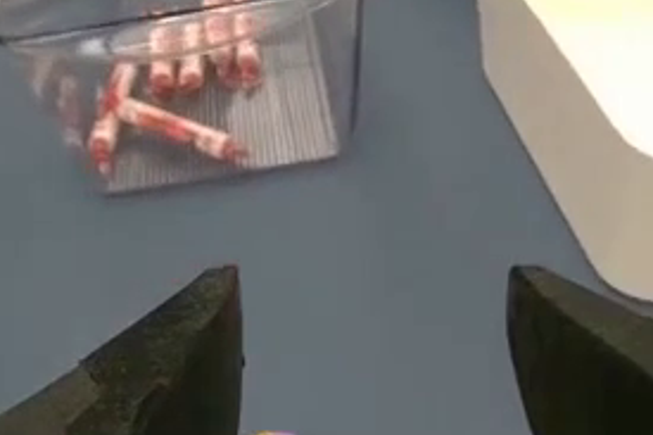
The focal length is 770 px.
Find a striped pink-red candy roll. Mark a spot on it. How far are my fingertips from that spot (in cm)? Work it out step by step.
Where the fingertips would meet: pixel (376, 316), depth ≈ 11.0 cm
Striped pink-red candy roll: pixel (143, 115), depth ≈ 33.0 cm
Ahead = object depth − fingertip depth = 33.0 − 11.0 = 22.0 cm
Right of the fingertips ≈ -7.9 cm
Down from the fingertips ≈ -4.7 cm
Total distance = √(ahead² + right² + down²) = √(22.0² + (-7.9)² + (-4.7)²) = 23.8 cm
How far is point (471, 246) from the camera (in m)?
0.33
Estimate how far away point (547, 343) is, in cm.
9.2
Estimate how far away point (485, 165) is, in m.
0.36
